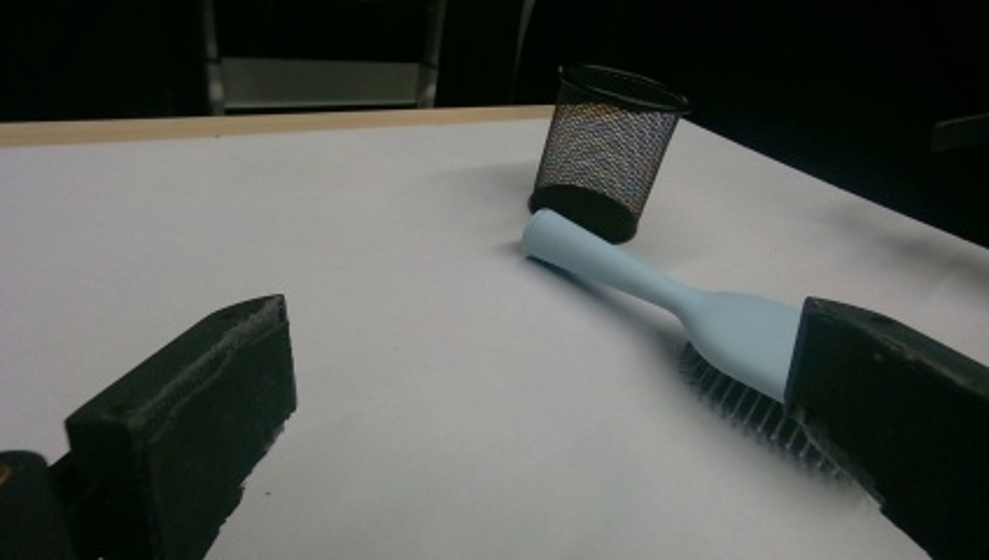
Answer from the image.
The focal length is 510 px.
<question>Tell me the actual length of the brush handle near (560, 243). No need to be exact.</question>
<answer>10 cm.</answer>
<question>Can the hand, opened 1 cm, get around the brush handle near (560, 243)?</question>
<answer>nope</answer>
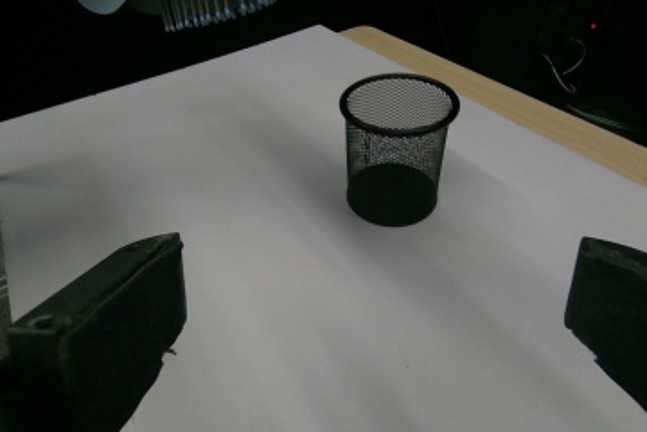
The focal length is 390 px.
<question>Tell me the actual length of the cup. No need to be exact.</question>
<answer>13 cm.</answer>
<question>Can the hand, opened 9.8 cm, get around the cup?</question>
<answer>yep</answer>
